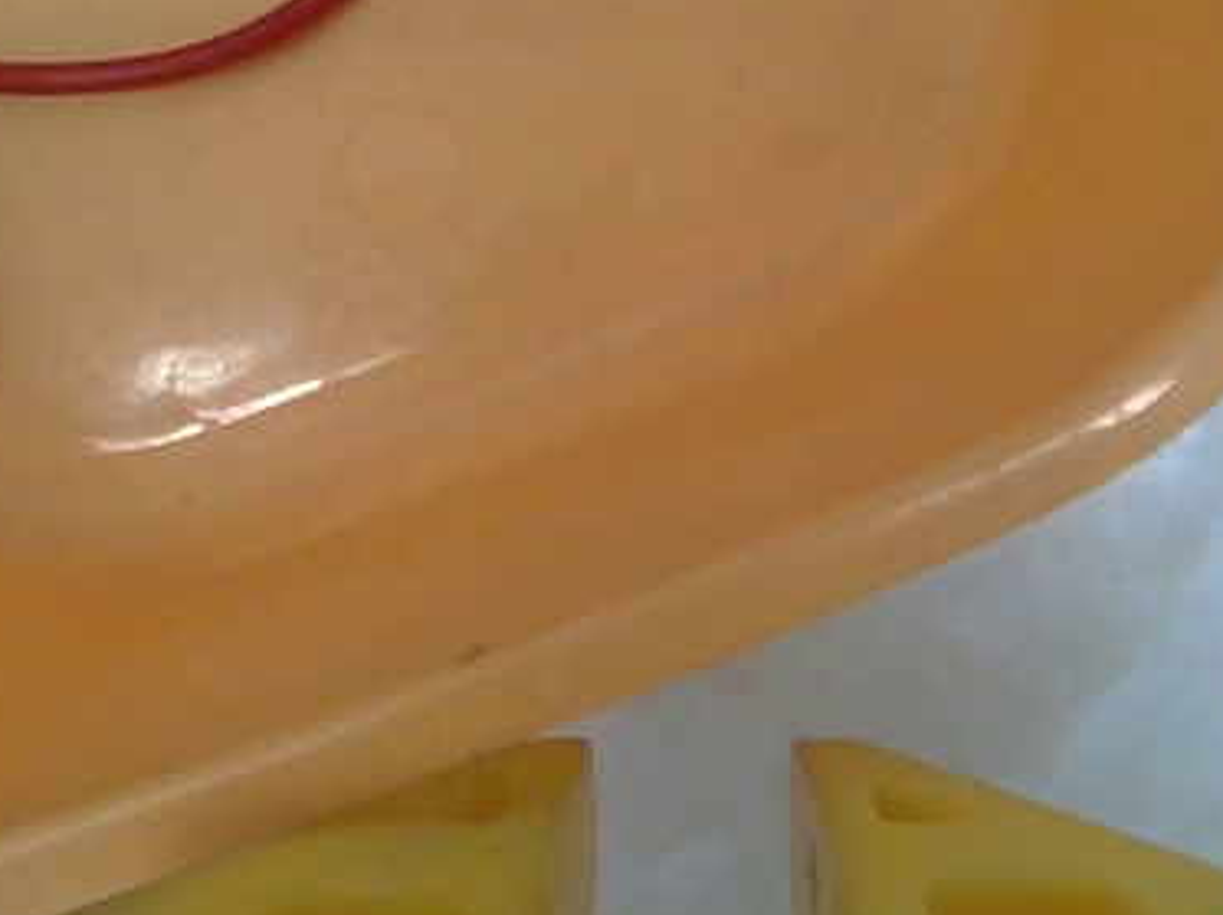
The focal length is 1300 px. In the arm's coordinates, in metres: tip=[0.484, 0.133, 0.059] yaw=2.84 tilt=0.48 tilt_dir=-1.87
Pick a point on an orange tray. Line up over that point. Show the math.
Orange tray: pixel (929, 31)
Going straight down, the gripper lands at: (689, 650)
Gap right in the image: about 0.025 m
Gap up in the image: about 0.067 m
Image right, in the arm's axes = (cos(yaw), sin(yaw)) = (cos(2.84), sin(2.84)) = (-0.955, 0.297)
Image up, in the arm's axes = (-sin(yaw), cos(yaw)) = (-0.297, -0.955)
Move = gap right * image right + gap up * image up = 0.025 * (-0.955, 0.297) + 0.067 * (-0.297, -0.955) = (-0.044, -0.057) m
New position = tip + move = (0.484, 0.133) + (-0.044, -0.057) = (0.440, 0.076) m
Distance to move = sqrt((-0.044)^2 + (-0.057)^2) = 0.072 m
Lined up before moving (within 0.02 m)? 0.072 >= 0.02, so no
